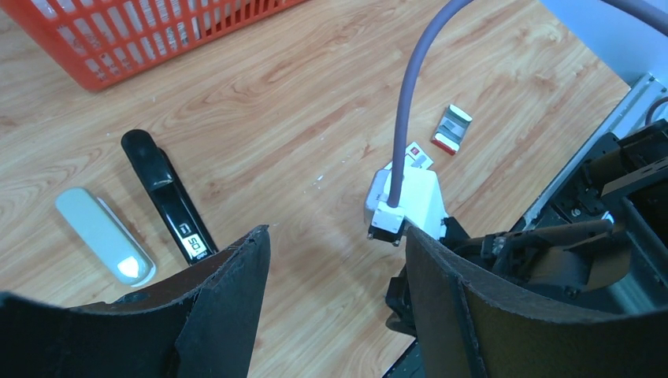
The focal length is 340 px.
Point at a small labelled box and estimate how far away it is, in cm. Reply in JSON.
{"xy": [455, 121], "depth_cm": 49.0}
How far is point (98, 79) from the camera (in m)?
0.369
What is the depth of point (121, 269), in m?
0.302
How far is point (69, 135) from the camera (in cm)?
36.8
